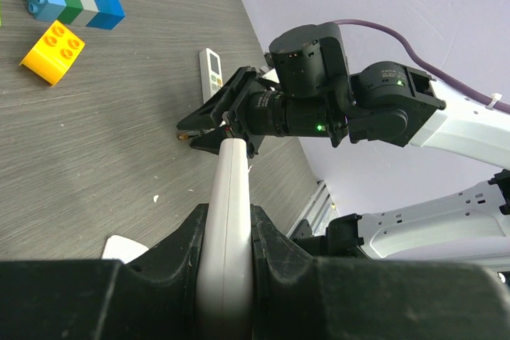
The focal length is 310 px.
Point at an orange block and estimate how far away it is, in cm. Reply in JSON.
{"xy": [50, 57], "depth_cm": 28.1}
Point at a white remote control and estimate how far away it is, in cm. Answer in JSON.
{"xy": [208, 56], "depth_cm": 53.5}
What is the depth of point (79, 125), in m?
0.325
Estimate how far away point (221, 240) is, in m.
0.096
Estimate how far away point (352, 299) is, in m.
0.033
